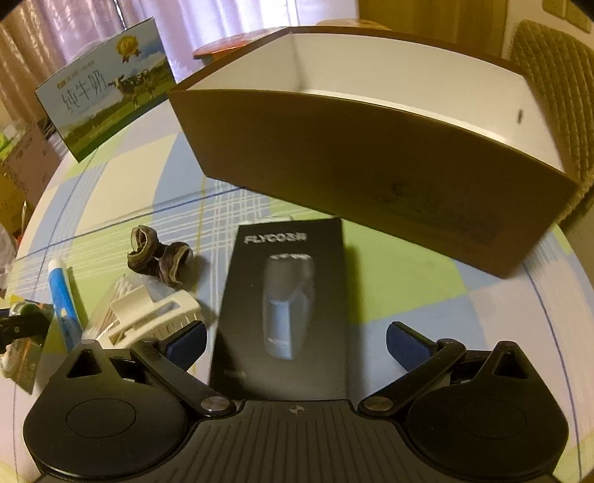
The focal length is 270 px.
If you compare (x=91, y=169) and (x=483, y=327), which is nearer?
(x=483, y=327)

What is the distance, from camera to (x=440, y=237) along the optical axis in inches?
7.88

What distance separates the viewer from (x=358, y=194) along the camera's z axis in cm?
21.2

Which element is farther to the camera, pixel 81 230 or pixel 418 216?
pixel 81 230

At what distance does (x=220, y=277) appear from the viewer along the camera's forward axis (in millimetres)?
234

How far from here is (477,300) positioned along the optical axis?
186 mm

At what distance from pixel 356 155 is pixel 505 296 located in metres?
0.171

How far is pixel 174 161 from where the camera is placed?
340mm

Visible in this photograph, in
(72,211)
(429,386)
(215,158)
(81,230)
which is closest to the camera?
(429,386)

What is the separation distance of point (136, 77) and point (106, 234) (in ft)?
1.122

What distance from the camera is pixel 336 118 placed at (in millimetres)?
160

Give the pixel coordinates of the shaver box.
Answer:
[293,304]

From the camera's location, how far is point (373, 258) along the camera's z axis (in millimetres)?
223

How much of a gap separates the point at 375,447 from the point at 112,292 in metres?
0.279

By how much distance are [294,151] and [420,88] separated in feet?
0.826

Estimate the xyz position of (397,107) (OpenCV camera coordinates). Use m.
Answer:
(0.150, -0.213, 0.340)

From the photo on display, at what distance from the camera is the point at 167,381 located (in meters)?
0.064

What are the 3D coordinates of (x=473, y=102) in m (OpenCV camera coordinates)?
(0.244, -0.208, 0.274)
